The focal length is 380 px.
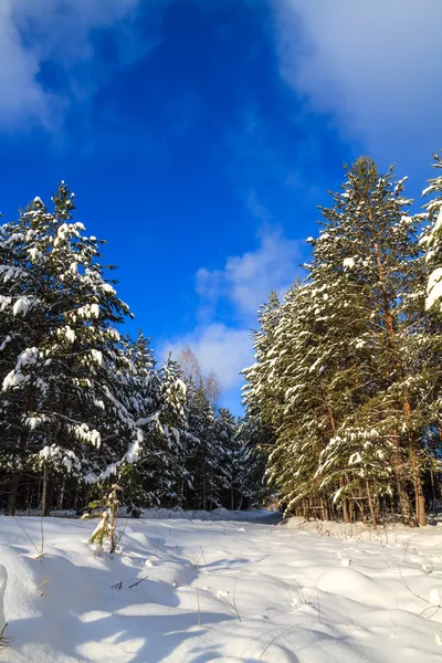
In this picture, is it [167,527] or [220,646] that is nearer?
[220,646]

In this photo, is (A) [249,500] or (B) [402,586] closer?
(B) [402,586]

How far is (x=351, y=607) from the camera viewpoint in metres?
3.44

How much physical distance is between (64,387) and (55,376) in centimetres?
93

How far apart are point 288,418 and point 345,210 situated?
8.75m

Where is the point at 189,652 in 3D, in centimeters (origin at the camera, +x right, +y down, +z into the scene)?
(-19, 193, 228)

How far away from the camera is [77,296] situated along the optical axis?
1159cm

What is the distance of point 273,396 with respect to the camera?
1741 centimetres

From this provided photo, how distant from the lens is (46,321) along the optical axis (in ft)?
37.7

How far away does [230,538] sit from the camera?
697cm

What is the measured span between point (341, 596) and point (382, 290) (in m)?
10.3

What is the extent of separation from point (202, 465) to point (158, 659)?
34.0 m

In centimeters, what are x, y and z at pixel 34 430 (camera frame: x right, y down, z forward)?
(-505, 268, 1028)

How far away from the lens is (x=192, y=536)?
21.5 feet

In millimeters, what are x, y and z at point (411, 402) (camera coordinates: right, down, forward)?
(5824, 2178, 11586)

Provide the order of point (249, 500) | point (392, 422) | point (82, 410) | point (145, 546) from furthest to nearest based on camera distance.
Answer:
point (249, 500)
point (82, 410)
point (392, 422)
point (145, 546)

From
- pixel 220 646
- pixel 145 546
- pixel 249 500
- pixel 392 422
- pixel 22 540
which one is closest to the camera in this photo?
pixel 220 646

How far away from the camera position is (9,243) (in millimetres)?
11438

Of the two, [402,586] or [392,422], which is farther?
[392,422]

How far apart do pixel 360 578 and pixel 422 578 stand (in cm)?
73

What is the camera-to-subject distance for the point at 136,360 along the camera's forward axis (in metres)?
28.3

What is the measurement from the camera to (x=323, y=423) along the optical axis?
13820mm

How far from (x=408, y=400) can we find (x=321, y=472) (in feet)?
10.9
